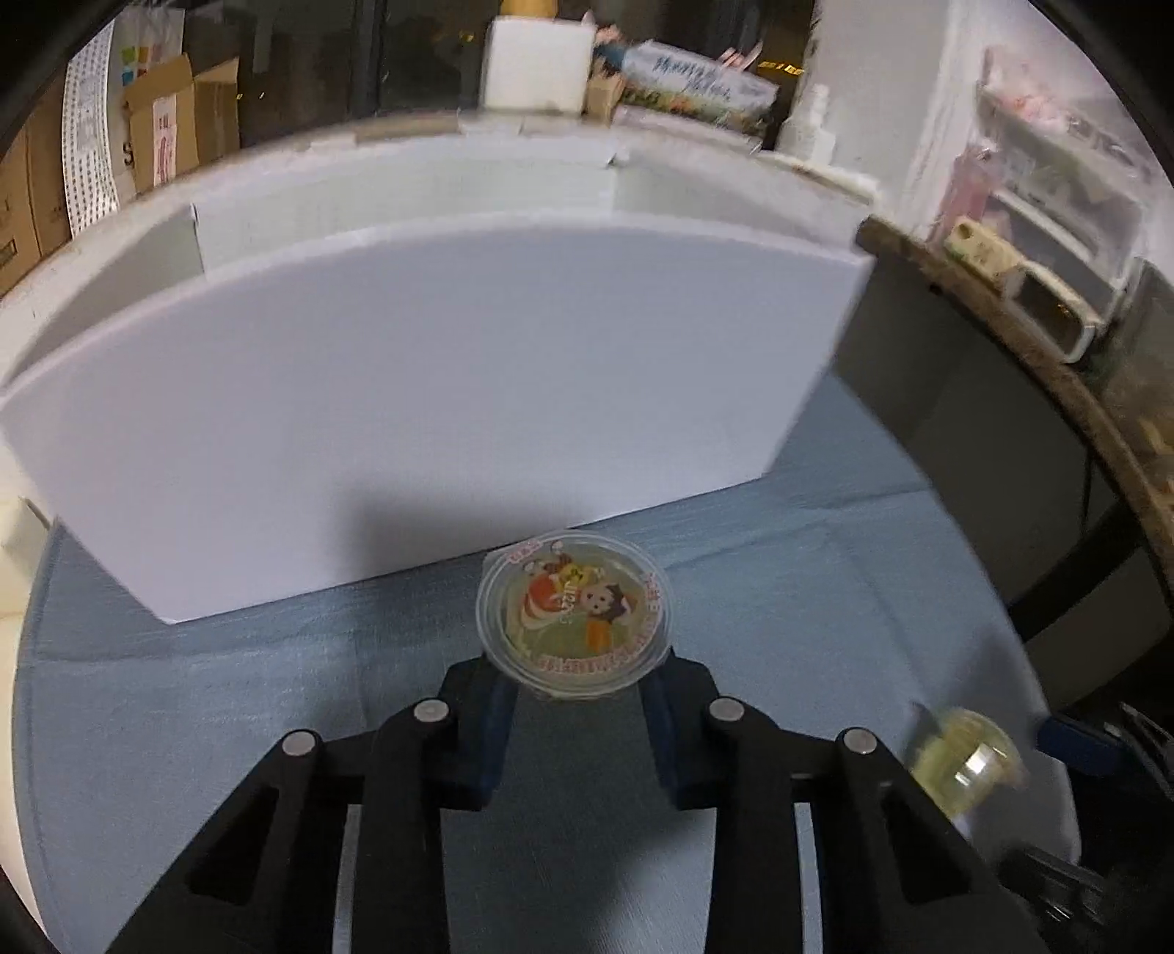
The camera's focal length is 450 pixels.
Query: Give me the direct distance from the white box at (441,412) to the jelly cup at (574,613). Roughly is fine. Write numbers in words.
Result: Sixty-one millimetres
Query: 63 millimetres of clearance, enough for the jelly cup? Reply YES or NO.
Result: YES
